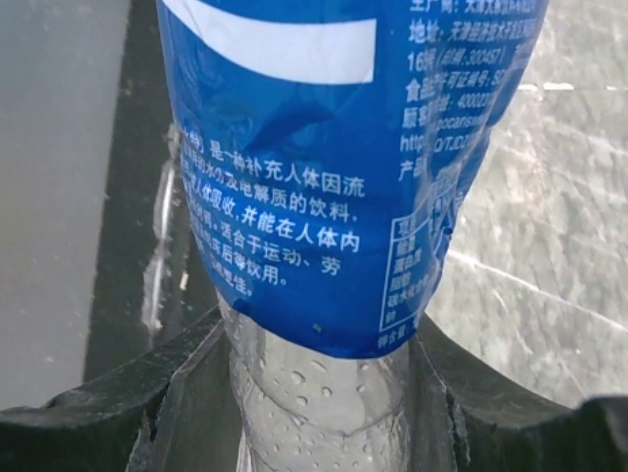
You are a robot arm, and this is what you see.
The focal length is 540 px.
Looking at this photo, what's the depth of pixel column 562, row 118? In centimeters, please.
34.4 centimeters.
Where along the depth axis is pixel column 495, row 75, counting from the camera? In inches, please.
Somewhere near 2.6 inches.
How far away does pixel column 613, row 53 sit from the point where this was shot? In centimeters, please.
34.2 centimeters.
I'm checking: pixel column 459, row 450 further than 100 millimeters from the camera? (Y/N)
N
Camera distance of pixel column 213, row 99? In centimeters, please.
Around 6.3 centimeters.
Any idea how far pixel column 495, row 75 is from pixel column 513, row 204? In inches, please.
About 11.8 inches.
